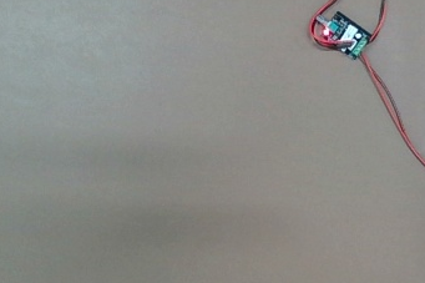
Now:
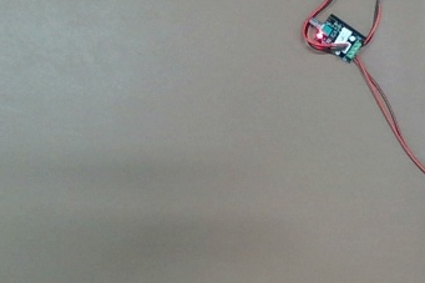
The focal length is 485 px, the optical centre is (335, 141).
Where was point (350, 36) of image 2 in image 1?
[356, 34]
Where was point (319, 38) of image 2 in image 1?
[326, 34]
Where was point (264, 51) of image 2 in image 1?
[272, 47]
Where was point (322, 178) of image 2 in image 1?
[326, 172]
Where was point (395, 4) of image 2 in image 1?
[401, 2]
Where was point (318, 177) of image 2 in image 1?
[323, 171]
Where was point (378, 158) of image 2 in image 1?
[381, 154]
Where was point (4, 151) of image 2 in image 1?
[15, 142]
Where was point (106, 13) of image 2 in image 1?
[116, 7]
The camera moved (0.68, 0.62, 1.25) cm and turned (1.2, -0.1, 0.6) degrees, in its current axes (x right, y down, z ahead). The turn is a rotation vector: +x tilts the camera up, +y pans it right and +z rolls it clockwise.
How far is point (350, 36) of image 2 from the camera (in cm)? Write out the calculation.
In image 1: (356, 34)
Lens distortion: small
Without the rotation = (356, 34) rotated by (-1.2, 0.1, -0.6) degrees = (356, 44)
Disparity in y = 44 - 36 = 8 px, too small to triangulate
Estimated depth ≈ 54.5 cm
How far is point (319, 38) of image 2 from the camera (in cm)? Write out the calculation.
In image 1: (326, 34)
Lens distortion: small
Without the rotation = (326, 34) rotated by (-1.2, 0.1, -0.6) degrees = (326, 45)
Disparity in x = 326 - 319 = 7 px, too small to triangulate
Estimated depth ≈ 54.6 cm
